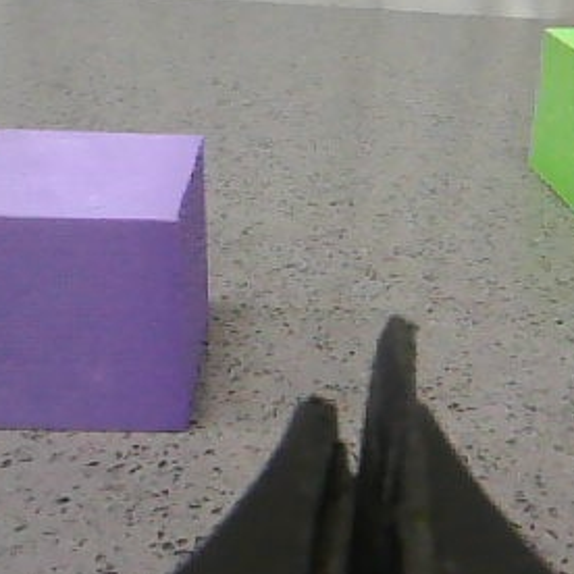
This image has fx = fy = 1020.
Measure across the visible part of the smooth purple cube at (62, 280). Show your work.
Real size ~ 8.2 cm
Endpoints: (62, 132), (62, 429)
Size in the image = 429 - 132 = 297 px
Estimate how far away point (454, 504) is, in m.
0.09
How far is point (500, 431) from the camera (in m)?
0.27
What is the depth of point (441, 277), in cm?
35.0
